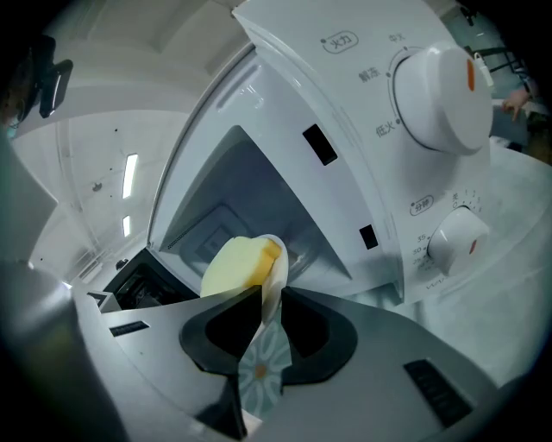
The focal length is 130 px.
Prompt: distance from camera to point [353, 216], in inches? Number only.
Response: 3.4

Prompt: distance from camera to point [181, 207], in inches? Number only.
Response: 5.1

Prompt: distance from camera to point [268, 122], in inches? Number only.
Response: 2.6

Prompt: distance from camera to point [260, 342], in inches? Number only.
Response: 6.7

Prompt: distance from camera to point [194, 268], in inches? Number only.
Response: 10.4

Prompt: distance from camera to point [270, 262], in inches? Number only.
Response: 4.7

